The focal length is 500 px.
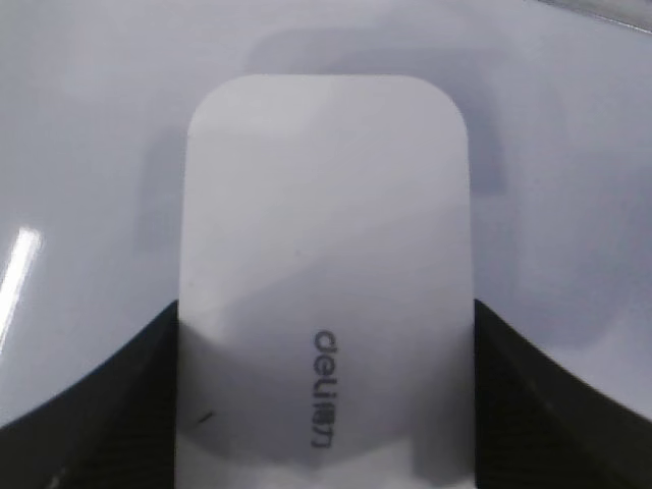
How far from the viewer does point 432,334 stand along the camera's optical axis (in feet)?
0.340

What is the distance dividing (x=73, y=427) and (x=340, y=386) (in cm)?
5.0

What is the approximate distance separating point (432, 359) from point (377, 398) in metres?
0.014

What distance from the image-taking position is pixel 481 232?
143 mm

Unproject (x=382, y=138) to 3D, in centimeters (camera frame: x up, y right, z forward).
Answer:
(1.9, 1.2, 10.7)

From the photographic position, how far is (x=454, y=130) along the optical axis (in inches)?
4.24

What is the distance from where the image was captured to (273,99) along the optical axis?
0.107 m

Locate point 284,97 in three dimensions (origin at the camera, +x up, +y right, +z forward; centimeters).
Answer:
(2.8, -0.9, 10.7)

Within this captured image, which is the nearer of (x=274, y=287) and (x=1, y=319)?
(x=274, y=287)

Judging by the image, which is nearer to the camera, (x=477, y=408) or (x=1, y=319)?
(x=477, y=408)

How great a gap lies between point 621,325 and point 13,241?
0.572ft

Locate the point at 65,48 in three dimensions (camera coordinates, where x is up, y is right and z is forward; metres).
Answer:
(0.051, -0.076, 0.146)

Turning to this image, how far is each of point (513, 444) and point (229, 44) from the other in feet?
0.403

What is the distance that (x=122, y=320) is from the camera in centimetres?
14.4

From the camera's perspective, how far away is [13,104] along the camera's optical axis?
0.474ft

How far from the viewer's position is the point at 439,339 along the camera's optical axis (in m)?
0.104

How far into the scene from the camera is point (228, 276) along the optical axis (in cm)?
10.4

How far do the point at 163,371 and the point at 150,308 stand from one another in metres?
0.053

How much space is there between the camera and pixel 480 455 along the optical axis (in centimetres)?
9.9

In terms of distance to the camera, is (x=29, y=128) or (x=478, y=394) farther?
(x=29, y=128)

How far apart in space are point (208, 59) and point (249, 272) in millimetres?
73
